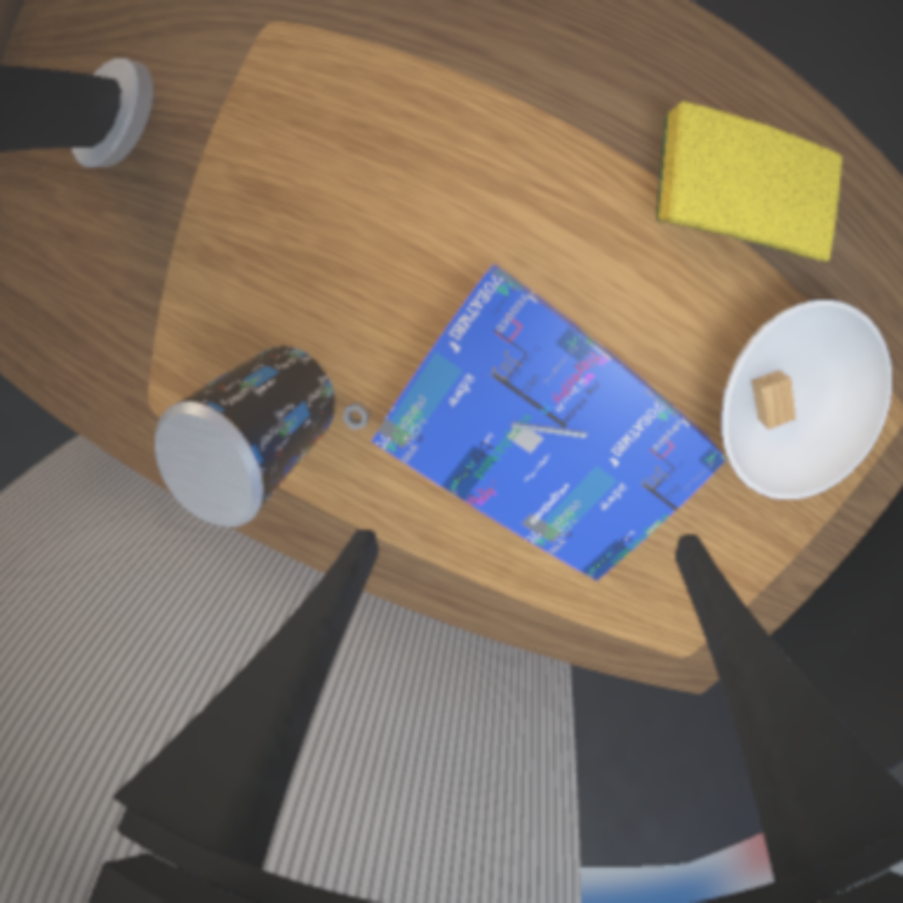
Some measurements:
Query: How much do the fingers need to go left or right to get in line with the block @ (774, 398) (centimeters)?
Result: 15.9 cm right
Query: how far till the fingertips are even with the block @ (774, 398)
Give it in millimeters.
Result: Around 150 mm
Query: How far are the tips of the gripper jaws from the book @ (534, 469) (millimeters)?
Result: Around 150 mm
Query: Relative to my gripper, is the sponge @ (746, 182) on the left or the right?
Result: Right
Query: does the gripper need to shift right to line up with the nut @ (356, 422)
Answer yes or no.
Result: No
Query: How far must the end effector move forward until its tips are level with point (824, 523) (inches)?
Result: Around 6.8 in
